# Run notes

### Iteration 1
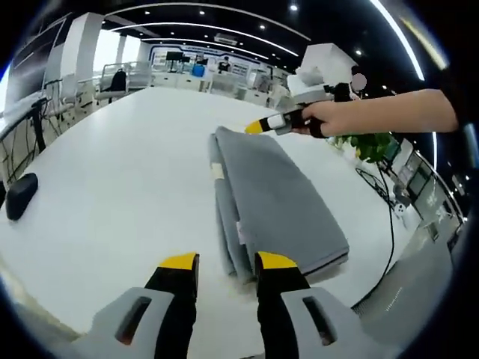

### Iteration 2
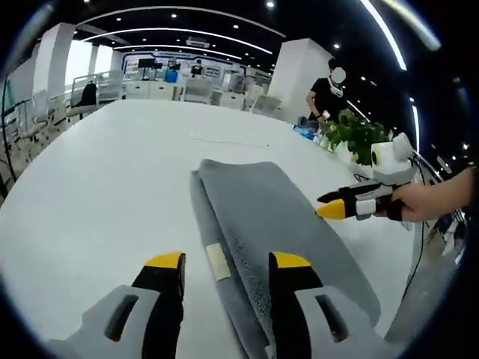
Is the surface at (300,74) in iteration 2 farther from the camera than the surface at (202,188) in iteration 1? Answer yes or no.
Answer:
yes
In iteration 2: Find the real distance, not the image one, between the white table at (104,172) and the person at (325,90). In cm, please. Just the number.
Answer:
189.4
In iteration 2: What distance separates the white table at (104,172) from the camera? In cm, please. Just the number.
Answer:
20.2
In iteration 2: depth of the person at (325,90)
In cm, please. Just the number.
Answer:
128.2
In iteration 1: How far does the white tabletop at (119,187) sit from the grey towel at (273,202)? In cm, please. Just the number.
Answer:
22.3
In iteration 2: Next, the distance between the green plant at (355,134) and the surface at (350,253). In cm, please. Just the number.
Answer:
63.8
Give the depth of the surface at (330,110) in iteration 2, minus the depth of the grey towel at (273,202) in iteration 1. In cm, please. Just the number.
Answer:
108.8
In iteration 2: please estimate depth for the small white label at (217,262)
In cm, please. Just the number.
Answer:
14.9
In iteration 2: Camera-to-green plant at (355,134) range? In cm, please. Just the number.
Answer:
56.6
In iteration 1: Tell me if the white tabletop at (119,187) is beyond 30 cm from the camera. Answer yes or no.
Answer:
no
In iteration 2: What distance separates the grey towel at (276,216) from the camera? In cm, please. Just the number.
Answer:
21.7
